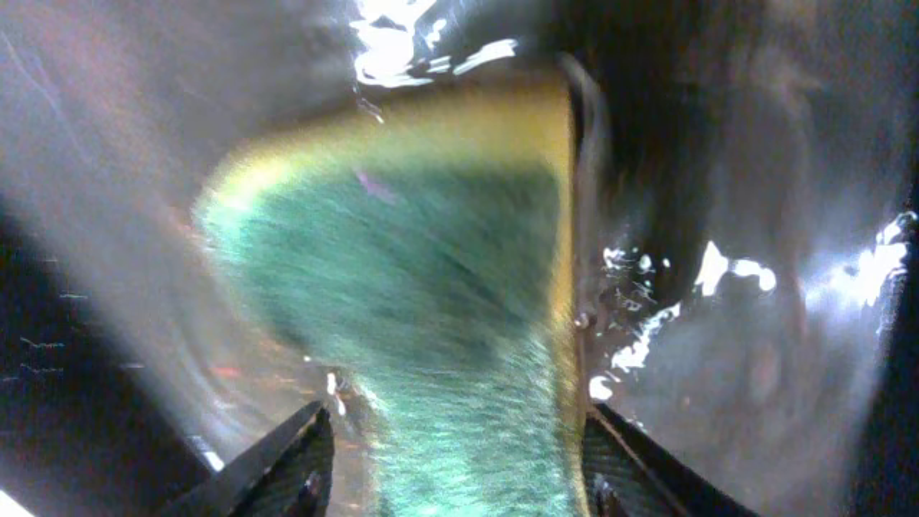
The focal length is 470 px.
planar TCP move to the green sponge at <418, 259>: Left by 6 mm, then up by 40 mm
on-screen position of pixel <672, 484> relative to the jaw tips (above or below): Below
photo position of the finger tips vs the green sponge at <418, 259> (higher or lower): Lower
